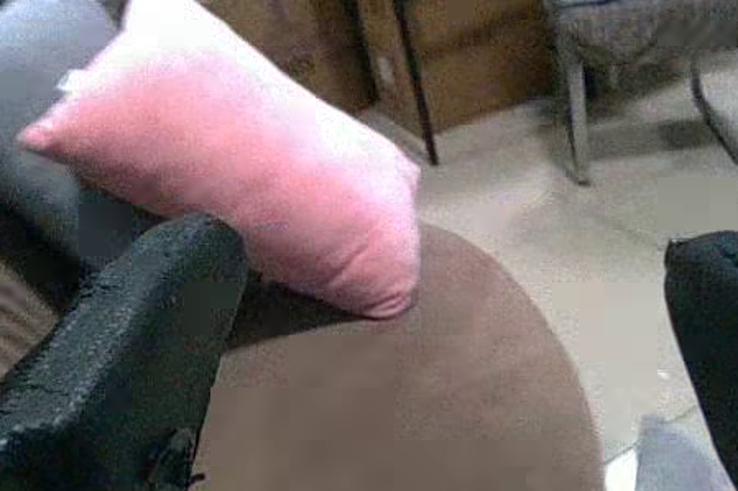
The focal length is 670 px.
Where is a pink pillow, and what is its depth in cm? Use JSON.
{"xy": [181, 120], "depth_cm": 60.4}
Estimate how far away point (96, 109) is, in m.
0.57
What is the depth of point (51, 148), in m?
0.55
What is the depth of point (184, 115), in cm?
60.7
